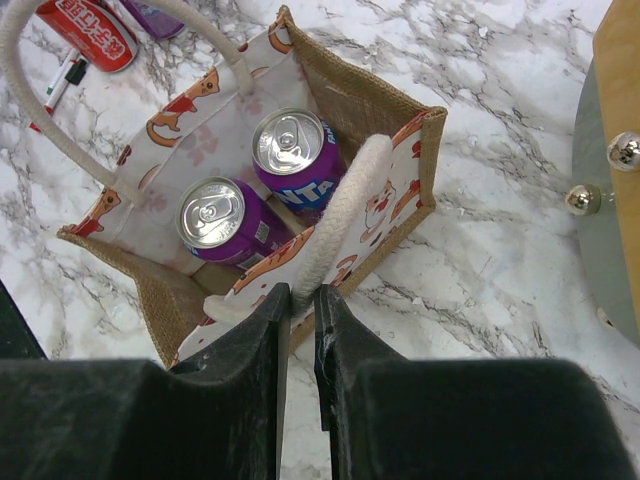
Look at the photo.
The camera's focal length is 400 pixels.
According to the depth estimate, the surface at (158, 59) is forty-eight centimetres from the camera.
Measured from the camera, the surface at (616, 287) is twenty-five centimetres away.
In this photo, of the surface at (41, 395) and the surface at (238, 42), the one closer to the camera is the surface at (41, 395).
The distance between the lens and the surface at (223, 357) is eight centimetres.
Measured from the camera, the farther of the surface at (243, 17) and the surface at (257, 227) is the surface at (243, 17).
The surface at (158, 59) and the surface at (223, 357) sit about fifty-one centimetres from each other.
